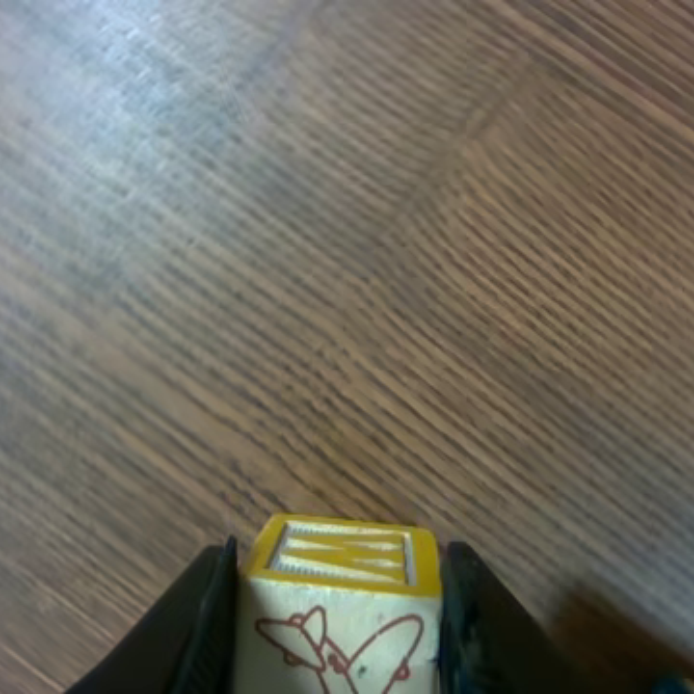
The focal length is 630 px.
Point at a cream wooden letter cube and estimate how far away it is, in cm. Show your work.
Position in the image: (340, 585)
Edges: (240, 604), (440, 604)
Apparent size = 440 - 240 = 200 px
Real size ≈ 2.6 cm
Distance = focal length * real size / apparent size = 630 * 2.6 / 200 = 8.2 cm
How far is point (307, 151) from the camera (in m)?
0.113
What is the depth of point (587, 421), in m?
0.114
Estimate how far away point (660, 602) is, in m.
0.115
